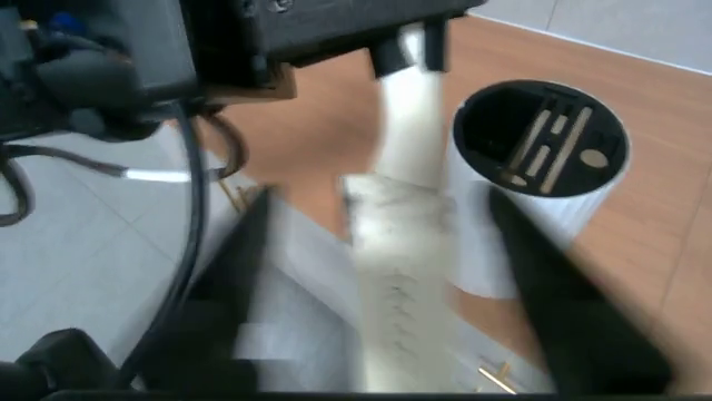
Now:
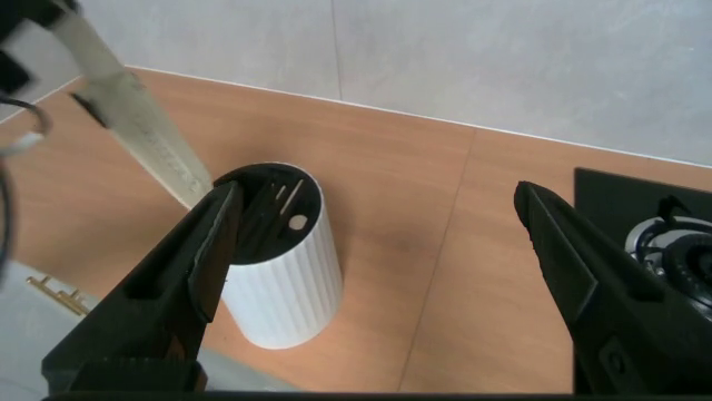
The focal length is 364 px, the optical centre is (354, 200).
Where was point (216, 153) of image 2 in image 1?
hidden
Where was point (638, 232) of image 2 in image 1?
out of view
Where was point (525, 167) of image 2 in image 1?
out of view
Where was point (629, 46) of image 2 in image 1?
out of view
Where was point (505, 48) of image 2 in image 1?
out of view
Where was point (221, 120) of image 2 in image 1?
hidden
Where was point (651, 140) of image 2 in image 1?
out of view
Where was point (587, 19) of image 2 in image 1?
out of view
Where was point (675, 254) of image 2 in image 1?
out of view
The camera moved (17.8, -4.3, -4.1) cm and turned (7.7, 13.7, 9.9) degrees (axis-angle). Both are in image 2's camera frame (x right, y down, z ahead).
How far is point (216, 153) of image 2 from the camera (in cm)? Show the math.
Match in image 1: hidden, so can't triangulate
Estimated depth ≈ 82.9 cm
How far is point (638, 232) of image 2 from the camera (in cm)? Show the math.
Match in image 1: out of view, so can't triangulate
Estimated depth ≈ 58.0 cm
